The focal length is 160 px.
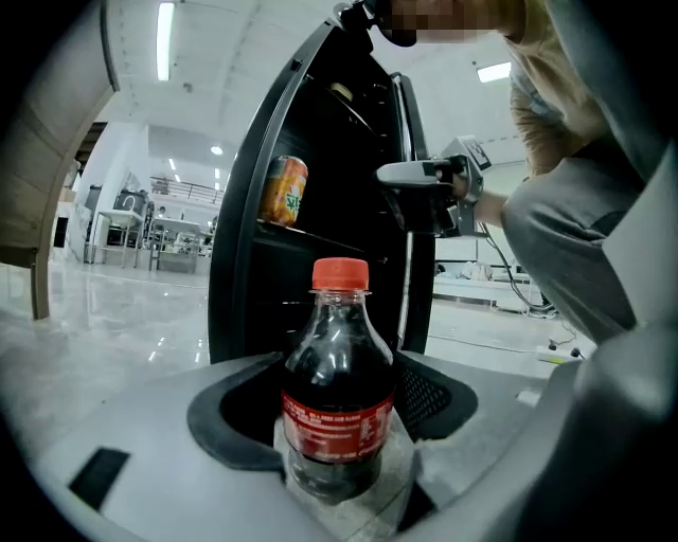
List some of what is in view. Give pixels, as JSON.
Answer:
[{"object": "soda bottle", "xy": [340, 360]}]

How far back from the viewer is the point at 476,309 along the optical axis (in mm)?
2059

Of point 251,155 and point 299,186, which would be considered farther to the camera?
point 299,186

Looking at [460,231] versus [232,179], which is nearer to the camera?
[232,179]

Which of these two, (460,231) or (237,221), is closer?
(237,221)

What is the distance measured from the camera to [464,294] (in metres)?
2.248

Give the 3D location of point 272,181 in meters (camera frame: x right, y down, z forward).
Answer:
(-0.090, -0.128, 0.200)

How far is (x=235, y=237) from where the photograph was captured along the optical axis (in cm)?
13.8

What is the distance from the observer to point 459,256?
2566 mm

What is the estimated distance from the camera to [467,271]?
7.420ft

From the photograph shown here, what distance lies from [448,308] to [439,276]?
2.047ft

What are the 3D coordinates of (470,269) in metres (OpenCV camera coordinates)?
(2.260, -0.034, 2.225)

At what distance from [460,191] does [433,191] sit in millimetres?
38

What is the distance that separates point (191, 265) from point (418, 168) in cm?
319.5

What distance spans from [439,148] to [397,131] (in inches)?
135.48

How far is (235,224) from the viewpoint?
13.7 cm

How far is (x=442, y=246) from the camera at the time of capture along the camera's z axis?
286.2cm

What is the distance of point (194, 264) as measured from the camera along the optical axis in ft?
7.136
